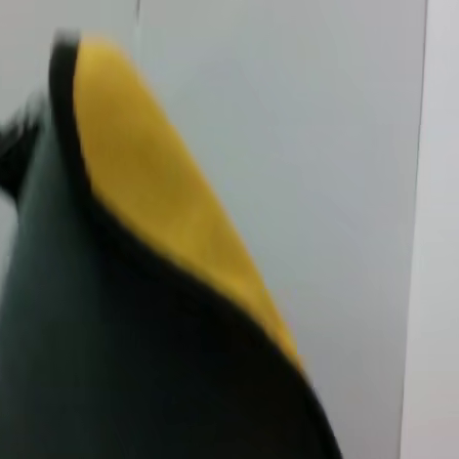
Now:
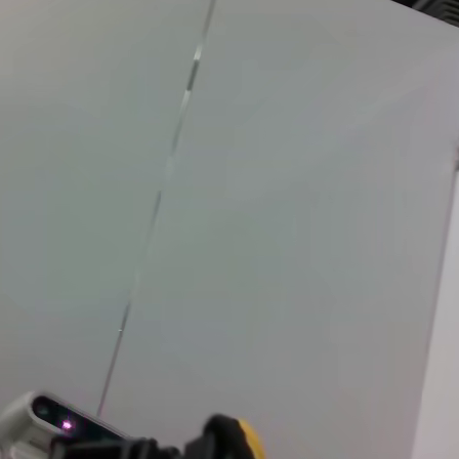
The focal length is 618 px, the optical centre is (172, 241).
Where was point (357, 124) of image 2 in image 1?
out of view
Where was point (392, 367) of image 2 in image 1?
[382, 183]
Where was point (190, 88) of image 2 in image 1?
out of view
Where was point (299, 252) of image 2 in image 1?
[281, 86]
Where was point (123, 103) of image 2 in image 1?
out of view
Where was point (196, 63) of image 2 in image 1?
out of view
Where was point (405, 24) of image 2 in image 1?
out of view
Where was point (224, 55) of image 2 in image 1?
out of view
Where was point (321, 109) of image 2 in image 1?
out of view
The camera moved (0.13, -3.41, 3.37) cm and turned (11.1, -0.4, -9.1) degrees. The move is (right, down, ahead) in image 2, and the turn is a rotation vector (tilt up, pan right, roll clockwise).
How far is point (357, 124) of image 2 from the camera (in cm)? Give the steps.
Match in image 1: out of view, so can't triangulate
Depth ≈ 93.2 cm
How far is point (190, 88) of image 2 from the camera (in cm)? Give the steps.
Match in image 1: out of view, so can't triangulate
Depth ≈ 86.9 cm
